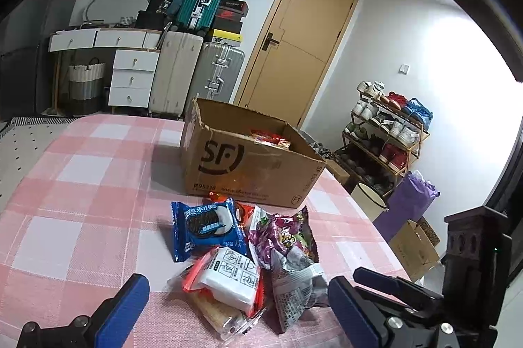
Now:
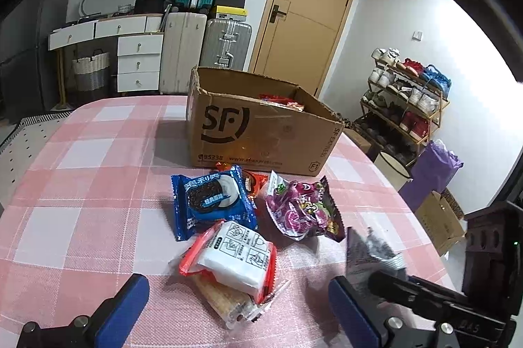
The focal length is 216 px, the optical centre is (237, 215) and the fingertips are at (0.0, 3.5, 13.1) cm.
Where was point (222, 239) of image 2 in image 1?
[220, 262]
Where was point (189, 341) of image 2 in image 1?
out of view
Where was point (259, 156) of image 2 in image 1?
[248, 188]
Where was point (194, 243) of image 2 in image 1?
[193, 265]
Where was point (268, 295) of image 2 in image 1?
[256, 311]
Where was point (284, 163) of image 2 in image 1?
[270, 195]
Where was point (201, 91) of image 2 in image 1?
[203, 126]
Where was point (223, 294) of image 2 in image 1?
[218, 310]
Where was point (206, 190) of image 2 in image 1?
[204, 218]
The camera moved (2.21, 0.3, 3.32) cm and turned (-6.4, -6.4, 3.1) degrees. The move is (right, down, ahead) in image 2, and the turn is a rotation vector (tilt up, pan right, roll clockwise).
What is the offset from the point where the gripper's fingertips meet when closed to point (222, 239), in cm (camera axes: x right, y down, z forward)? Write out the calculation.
Match in image 1: (220, 262)
Lens distortion: small
Corrected for the turn = (220, 262) rotated by (6.4, 6.4, -3.1) degrees = (246, 237)
Shift in x = 246 - 222 = 24 px
Pixels from centre = 246 - 237 = 9 px
Depth = (focal length * move right - pixels from centre * move ahead) / shift = (216 * 2.21 - 9 * 3.32) / 24 = (477.36 - 29.88) / 24 = 447.48 / 24 = 18.6 cm
Right of the camera = (x - centre x) * depth / focal length = (222 - 237) * 18.6 / 216 = -1.3 cm
Down from the camera = (y - centre y) * depth / focal length = (239 - 215) * 18.6 / 216 = 2.1 cm
Offset = (right, down, depth) - fingertips = (-1.3, 2.1, 18.6) - (0.0, 3.5, 13.1) = (-1.3, -1.4, 5.5) cm
Between the fingers? no
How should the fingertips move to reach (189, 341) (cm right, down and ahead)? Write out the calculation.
Match in image 1: out of view, so can't triangulate
Estimated depth ≈ 16.8 cm
Right of the camera ≈ -4.4 cm
Down from the camera ≈ 11.5 cm
Offset = (right, down, depth) - fingertips = (-4.4, 11.5, 16.8) - (0.0, 3.5, 13.1) = (-4.4, 8.0, 3.7) cm
Between the fingers? no
